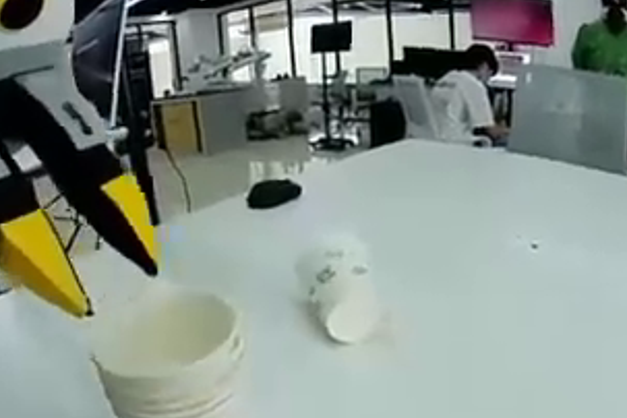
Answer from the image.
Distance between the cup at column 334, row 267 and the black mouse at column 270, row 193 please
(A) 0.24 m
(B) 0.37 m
B
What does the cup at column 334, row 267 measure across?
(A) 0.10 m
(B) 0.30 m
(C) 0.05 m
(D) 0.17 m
C
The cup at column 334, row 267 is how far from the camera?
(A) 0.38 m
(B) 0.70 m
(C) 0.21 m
A
